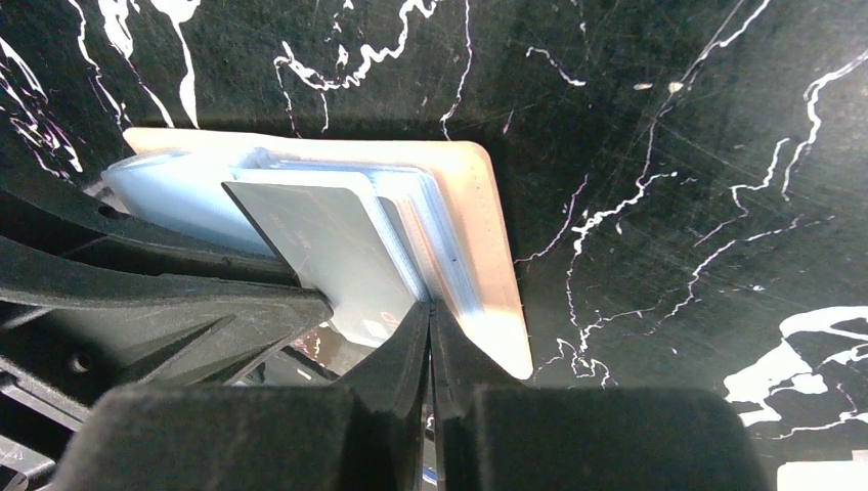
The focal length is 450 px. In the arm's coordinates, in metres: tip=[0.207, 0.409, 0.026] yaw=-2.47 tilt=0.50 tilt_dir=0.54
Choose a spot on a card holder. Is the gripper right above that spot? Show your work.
Card holder: pixel (491, 256)
Spot straight below the gripper: (443, 284)
Error right in the image ≈ 0.017 m
Error up in the image ≈ 0.028 m
Image right, in the arm's axes = (cos(yaw), sin(yaw)) = (cos(-2.47), sin(-2.47)) = (-0.783, -0.622)
Image up, in the arm's axes = (-sin(yaw), cos(yaw)) = (0.622, -0.783)
Move = error right × image right + error up × image up = 0.017 × (-0.783, -0.622) + 0.028 × (0.622, -0.783) = (0.004, -0.032) m
Goal = tip + move = (0.207, 0.409) + (0.004, -0.032) = (0.211, 0.377) m
Length of the move = √(0.004² + (-0.032)²) = 0.032 m
Lined up (within 0.02 m)? 0.032 ≥ 0.02, so no
